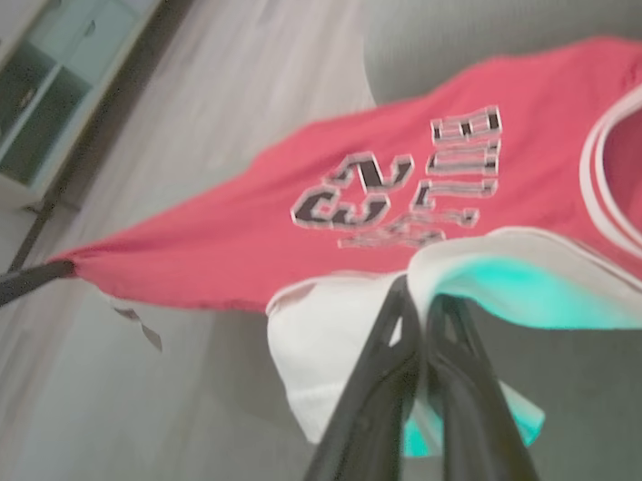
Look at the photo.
> Measured from the camera, is point (585, 366) farther than point (95, 231)? Reply YES or NO.
NO.
> Measured from the camera, is point (180, 80) farther than point (299, 38)? Reply YES or NO.
YES.
> Measured from the camera, is point (287, 162) farther than point (580, 421)? Reply YES or NO.
YES.
> depth from camera for point (90, 366)
584 mm.
> How much is the distance from point (287, 162) to point (180, 80)?
1916 mm.
